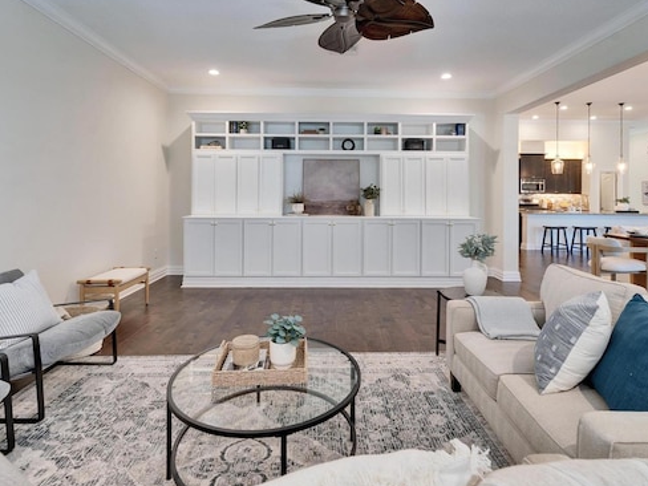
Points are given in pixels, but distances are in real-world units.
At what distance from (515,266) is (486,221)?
2.88 feet

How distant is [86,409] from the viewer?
2.43 meters

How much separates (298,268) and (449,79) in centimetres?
351

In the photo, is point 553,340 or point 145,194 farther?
point 145,194

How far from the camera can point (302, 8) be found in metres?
3.54

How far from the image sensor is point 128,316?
435 cm

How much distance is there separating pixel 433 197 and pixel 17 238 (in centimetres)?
511

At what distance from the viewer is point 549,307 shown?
7.63 ft

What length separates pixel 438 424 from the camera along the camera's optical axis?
7.24 ft

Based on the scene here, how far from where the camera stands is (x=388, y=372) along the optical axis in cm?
286

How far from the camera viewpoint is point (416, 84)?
18.8 ft

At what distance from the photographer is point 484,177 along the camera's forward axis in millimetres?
6386

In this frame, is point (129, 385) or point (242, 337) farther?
point (129, 385)

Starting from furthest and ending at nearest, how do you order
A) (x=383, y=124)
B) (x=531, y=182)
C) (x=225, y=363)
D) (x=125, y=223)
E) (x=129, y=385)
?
(x=531, y=182) → (x=383, y=124) → (x=125, y=223) → (x=129, y=385) → (x=225, y=363)

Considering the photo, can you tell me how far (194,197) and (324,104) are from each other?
250 cm

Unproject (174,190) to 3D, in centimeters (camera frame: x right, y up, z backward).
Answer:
(-242, 86, -642)

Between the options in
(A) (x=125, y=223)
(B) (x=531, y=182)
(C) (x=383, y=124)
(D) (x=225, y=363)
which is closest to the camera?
(D) (x=225, y=363)

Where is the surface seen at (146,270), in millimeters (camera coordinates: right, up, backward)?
(-2064, -313, -4645)

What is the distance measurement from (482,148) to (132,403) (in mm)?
5980

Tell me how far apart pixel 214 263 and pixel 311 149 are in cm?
234

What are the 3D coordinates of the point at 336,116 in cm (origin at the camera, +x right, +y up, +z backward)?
(21, 198, -600)

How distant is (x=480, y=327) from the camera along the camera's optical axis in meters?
2.39

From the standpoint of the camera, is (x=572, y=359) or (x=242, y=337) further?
(x=242, y=337)
